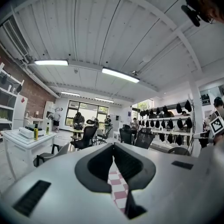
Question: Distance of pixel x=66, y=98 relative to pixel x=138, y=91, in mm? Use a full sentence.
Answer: Taking depth into account, pixel x=138, y=91 and pixel x=66, y=98 are 4980mm apart.

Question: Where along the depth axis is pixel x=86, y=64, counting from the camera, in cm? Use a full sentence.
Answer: Looking through the camera, pixel x=86, y=64 is about 169.2cm away.

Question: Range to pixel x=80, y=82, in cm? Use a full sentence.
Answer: The estimated depth of pixel x=80, y=82 from the camera is 290.0cm.

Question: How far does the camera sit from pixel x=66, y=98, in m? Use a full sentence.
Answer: Measured from the camera, pixel x=66, y=98 is 4.381m away.

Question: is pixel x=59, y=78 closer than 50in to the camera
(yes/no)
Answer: No

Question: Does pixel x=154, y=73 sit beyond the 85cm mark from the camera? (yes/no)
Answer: Yes

